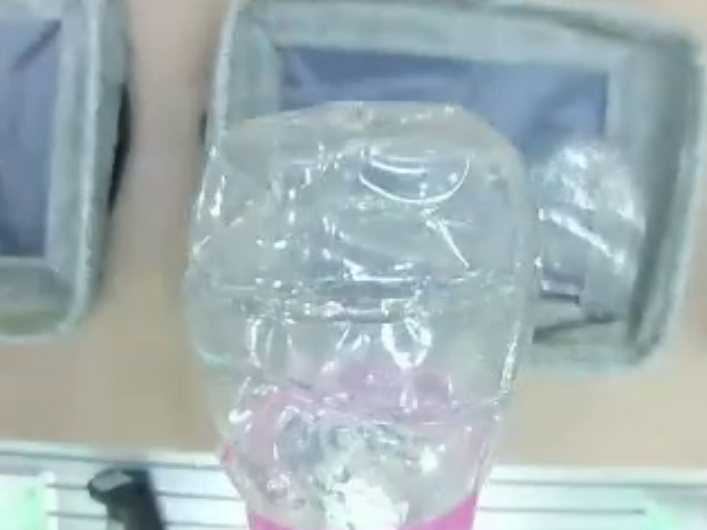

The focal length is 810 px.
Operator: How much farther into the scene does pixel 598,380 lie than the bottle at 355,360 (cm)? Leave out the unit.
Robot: 48.2
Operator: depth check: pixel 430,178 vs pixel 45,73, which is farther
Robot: pixel 45,73
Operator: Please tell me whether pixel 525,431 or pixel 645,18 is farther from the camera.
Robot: pixel 525,431
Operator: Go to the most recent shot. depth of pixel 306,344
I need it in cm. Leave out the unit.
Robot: 8.9
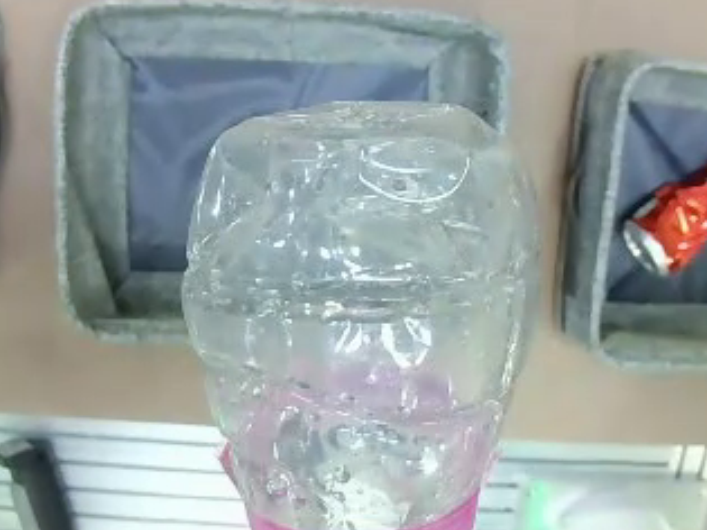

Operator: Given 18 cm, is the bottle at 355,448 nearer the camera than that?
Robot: yes
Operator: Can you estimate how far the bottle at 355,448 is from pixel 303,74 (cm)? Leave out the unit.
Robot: 50.8
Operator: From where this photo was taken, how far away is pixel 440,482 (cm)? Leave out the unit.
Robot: 9.3
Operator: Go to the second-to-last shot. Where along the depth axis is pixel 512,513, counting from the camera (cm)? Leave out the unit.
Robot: 75.2
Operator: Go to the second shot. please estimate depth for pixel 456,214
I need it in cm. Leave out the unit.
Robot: 9.2
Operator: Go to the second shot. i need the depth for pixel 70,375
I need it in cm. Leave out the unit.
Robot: 60.6
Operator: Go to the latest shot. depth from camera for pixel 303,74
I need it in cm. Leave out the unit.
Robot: 57.2
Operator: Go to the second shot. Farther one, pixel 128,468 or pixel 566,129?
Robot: pixel 128,468
